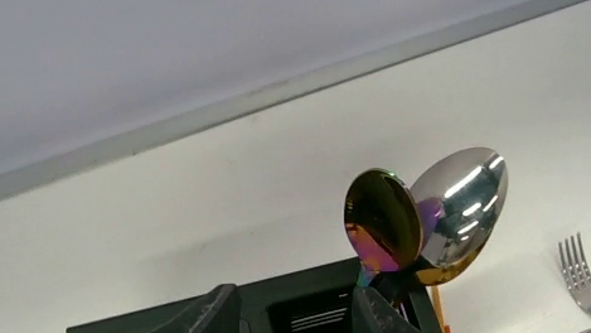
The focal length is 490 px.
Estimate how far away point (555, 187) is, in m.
0.434
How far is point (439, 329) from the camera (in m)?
0.264
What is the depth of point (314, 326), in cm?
29.9
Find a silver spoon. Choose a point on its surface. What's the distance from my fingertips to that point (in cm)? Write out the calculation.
Where the fingertips would meet: pixel (295, 295), depth ~ 14.9 cm
Silver spoon: pixel (460, 193), depth ~ 22.2 cm
Ahead = object depth - fingertip depth = 22.2 - 14.9 = 7.3 cm
Right of the fingertips ~ 7.2 cm
Down from the fingertips ~ -3.7 cm
Total distance = sqrt(ahead**2 + right**2 + down**2) = sqrt(7.3**2 + 7.2**2 + (-3.7)**2) = 10.9 cm
